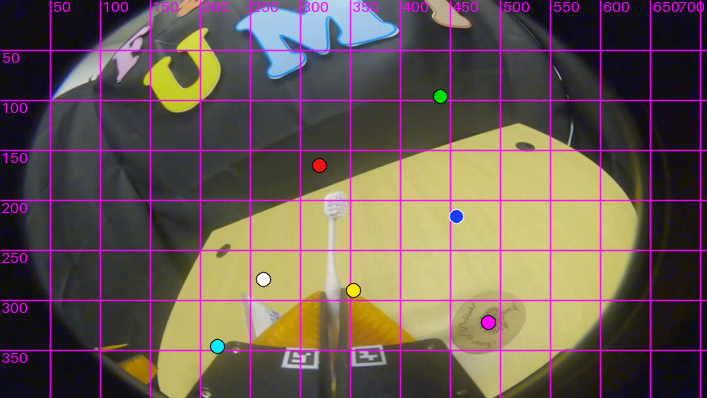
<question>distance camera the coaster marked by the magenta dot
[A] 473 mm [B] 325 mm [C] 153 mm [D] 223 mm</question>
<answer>[C]</answer>
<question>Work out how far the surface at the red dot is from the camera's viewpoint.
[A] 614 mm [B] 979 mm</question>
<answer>[A]</answer>
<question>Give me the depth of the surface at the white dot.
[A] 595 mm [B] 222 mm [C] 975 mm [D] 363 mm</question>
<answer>[D]</answer>
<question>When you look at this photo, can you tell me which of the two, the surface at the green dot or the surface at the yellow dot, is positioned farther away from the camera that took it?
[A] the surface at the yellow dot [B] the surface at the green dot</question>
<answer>[B]</answer>
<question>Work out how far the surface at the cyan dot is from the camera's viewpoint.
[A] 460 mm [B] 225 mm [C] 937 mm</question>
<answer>[B]</answer>
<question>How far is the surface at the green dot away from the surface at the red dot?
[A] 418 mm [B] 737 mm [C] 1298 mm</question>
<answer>[A]</answer>
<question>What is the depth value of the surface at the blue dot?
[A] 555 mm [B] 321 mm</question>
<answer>[B]</answer>
